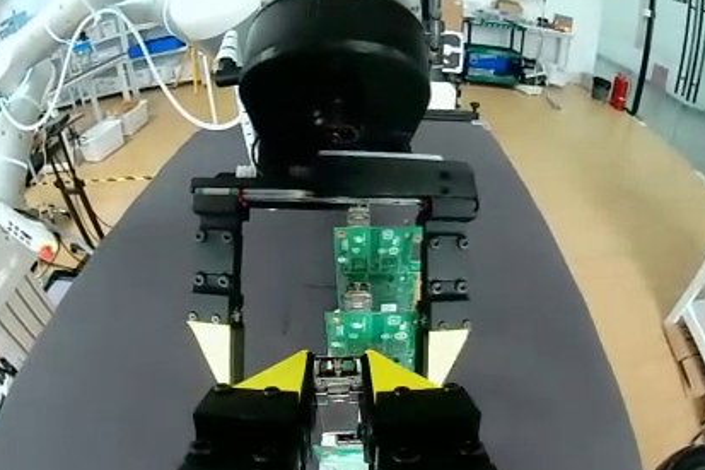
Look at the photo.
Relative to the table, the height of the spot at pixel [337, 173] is 21.9 cm.
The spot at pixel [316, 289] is 0.0 cm above the table.
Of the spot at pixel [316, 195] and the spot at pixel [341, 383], the spot at pixel [316, 195] is higher.
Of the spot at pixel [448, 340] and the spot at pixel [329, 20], the spot at pixel [329, 20] is higher.
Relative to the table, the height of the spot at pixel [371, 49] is 28.2 cm.
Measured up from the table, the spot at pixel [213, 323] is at 17.5 cm.
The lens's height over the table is 30.1 cm.
